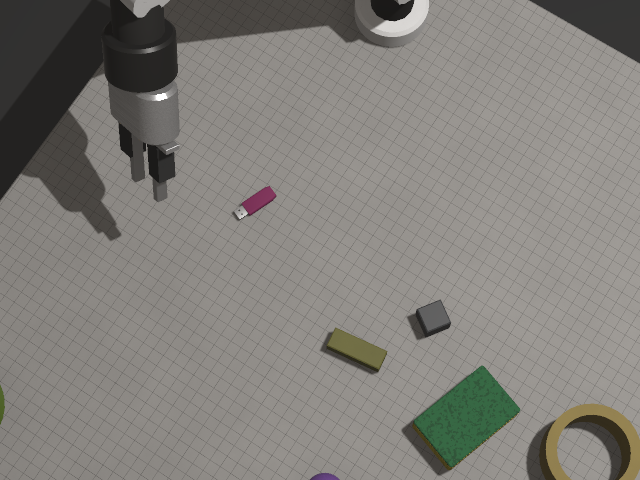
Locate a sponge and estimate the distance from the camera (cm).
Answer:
(465, 417), 147.8 cm

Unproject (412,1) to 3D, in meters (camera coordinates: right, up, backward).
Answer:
(0.104, 0.268, -1.582)

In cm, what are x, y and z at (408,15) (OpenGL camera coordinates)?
(10.1, 25.6, -160.4)

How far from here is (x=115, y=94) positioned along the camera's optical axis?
138.4cm

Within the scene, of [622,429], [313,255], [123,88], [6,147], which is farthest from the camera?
[6,147]

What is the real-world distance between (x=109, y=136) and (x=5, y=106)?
0.888m

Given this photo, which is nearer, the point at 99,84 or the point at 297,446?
the point at 297,446

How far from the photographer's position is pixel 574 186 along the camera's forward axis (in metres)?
1.583

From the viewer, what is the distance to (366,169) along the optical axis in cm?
159.0

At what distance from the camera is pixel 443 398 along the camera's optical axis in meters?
1.483

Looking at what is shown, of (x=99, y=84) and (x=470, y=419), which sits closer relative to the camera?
(x=470, y=419)

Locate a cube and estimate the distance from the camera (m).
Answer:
[433, 318], 1.512 m

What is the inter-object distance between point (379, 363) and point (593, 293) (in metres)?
0.252

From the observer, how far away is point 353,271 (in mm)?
1557

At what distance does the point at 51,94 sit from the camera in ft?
7.990

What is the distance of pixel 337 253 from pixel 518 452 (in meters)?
0.293

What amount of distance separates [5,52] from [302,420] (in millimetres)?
1204

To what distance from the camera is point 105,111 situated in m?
1.612

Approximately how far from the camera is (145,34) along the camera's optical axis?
1.314 meters
